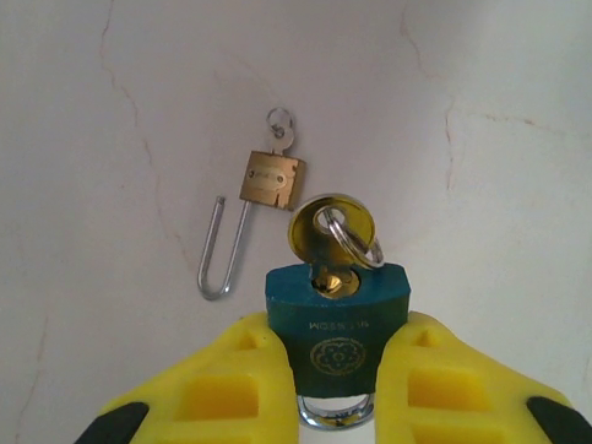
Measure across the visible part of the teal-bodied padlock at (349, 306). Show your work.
Actual size ~ 2.5 cm
Edges: (276, 332), (408, 287)
Size in pixels = sqrt((408 - 276)**2 + (332 - 287)**2) = 139 px
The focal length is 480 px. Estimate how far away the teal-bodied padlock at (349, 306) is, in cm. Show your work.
Distance from the camera = focal length * actual size / size in pixels = 480 * 2.5 / 139 = 8.6 cm
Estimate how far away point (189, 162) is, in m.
0.274
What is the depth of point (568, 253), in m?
0.190
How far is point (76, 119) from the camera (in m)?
0.319
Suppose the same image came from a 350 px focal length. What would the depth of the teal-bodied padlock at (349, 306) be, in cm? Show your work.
Distance from the camera = focal length * actual size / size in pixels = 350 * 2.5 / 139 = 6.3 cm
